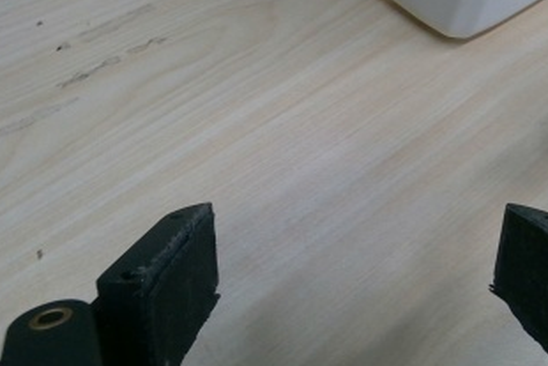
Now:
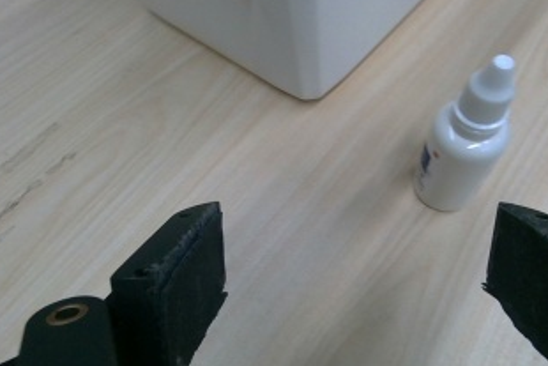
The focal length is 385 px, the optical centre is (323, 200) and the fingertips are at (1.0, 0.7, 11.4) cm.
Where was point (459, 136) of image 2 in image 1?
out of view
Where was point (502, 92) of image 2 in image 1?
out of view
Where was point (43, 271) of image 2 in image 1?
[98, 154]
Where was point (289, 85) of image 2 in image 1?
[434, 16]
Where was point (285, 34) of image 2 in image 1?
out of view
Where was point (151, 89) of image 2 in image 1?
out of view
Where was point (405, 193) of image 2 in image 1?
out of view
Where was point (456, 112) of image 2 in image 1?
out of view
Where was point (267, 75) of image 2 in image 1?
[408, 2]
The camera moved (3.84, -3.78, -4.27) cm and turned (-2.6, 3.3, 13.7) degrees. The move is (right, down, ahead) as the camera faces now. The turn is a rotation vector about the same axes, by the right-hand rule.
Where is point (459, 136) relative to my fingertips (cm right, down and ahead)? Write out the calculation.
In image 1: out of view, so can't triangulate
Depth ~ 14.8 cm
Right of the camera = (x - centre x) * depth / focal length = (459 - 323) * 14.8 / 385 = 5.2 cm
Down from the camera = (y - centre y) * depth / focal length = (136 - 200) * 14.8 / 385 = -2.5 cm
From the fingertips = (right, down, depth) - fingertips = (5.2, -2.5, 14.8) - (1.0, 0.7, 11.4) = (4.2, -3.2, 3.4) cm
Is that point where the fingertips would close? no
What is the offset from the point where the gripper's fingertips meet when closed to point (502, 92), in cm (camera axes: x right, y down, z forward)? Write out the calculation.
In image 1: out of view, so can't triangulate
Depth ~ 12.7 cm
Right of the camera = (x - centre x) * depth / focal length = (502 - 323) * 12.7 / 385 = 5.9 cm
Down from the camera = (y - centre y) * depth / focal length = (92 - 200) * 12.7 / 385 = -3.6 cm
From the fingertips = (right, down, depth) - fingertips = (5.9, -3.6, 12.7) - (1.0, 0.7, 11.4) = (4.9, -4.3, 1.3) cm
Is that point where the fingertips would close? no
